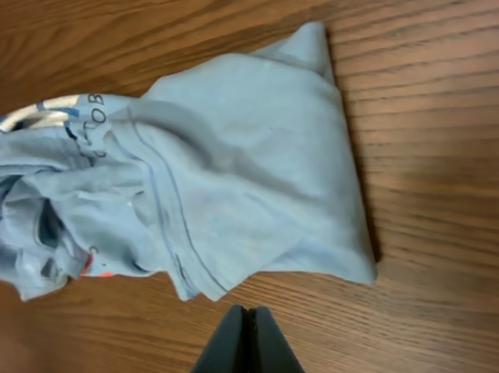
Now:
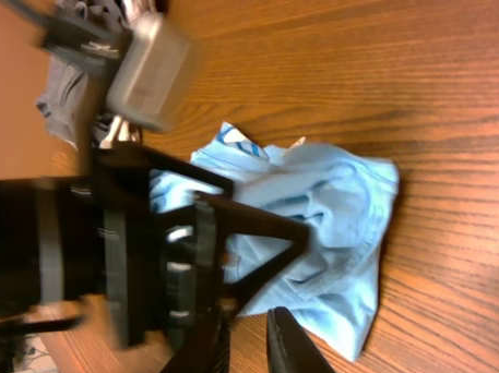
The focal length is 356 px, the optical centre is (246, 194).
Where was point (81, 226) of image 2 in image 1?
moved
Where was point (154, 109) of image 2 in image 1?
moved
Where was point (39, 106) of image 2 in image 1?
out of view
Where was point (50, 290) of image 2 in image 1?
moved
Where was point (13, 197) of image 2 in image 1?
moved
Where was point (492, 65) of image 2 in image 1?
out of view
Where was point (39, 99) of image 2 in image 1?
out of view
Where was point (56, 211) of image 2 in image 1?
moved
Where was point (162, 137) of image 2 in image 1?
out of view
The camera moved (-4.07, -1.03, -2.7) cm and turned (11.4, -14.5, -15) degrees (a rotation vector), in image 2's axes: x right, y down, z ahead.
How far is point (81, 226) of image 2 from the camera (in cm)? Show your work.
Match in image 1: it moved, so can't triangulate
Depth ≈ 14.5 cm
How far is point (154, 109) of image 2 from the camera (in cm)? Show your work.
Match in image 1: it moved, so can't triangulate
Depth ≈ 14.7 cm
